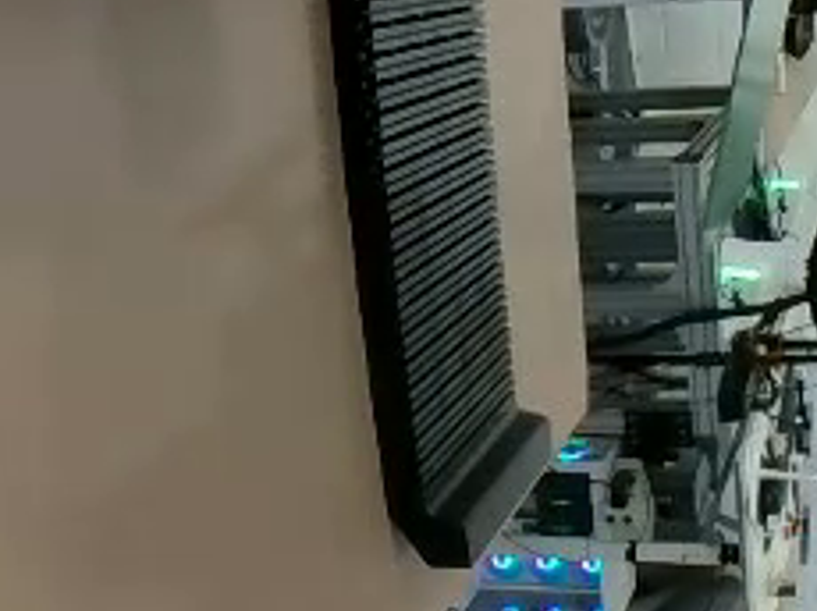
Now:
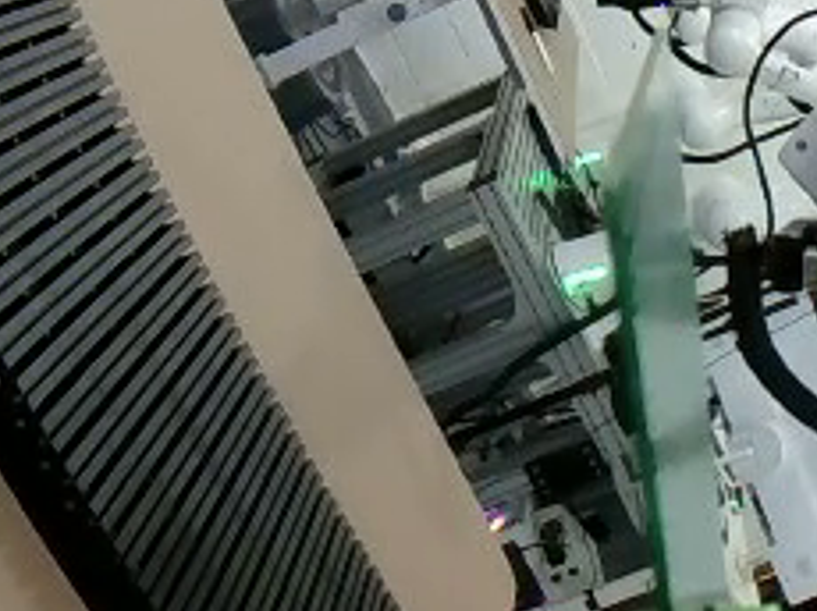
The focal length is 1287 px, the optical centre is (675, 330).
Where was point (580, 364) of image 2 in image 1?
[707, 343]
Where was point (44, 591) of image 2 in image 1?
[336, 209]
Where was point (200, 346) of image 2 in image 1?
[467, 132]
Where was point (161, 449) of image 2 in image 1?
[427, 172]
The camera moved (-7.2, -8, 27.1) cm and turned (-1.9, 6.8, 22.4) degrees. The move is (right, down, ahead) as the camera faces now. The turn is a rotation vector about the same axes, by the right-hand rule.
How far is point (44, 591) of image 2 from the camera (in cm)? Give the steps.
Match in image 1: (336, 209)
Lens distortion: too large to triangulate
Depth by eye ≈ 37.0 cm
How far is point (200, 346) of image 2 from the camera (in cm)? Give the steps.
Match in image 1: (467, 132)
Lens distortion: too large to triangulate
Depth by eye ≈ 50.6 cm
